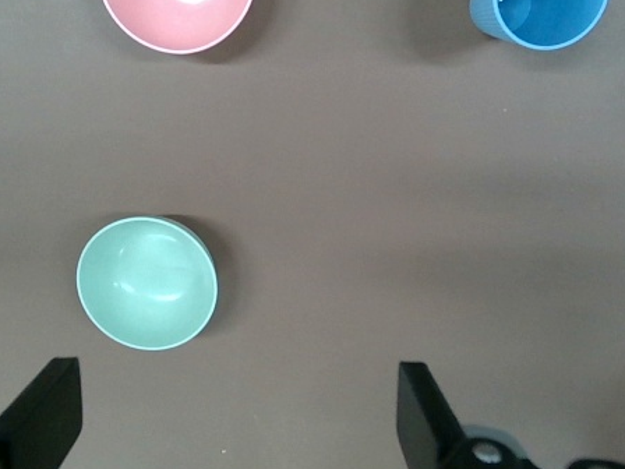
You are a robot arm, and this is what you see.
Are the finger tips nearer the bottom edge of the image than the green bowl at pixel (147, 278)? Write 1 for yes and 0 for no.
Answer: 1
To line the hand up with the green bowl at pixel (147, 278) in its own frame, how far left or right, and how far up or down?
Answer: left by 123 mm; down by 91 mm
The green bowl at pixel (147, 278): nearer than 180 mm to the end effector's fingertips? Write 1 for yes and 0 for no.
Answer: 0
